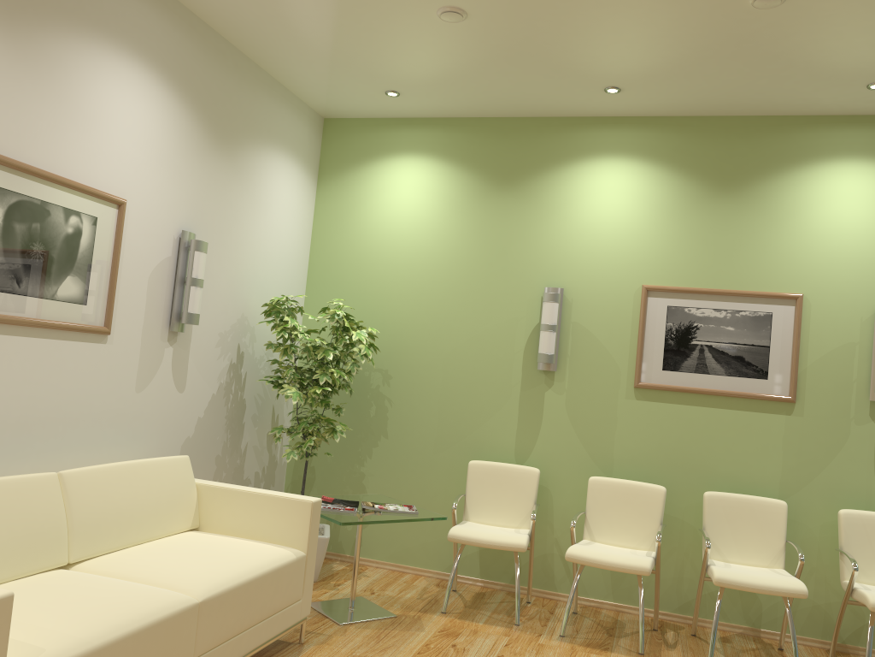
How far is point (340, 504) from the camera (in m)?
4.431
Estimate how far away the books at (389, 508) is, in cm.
453.7
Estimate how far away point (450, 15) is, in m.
4.014
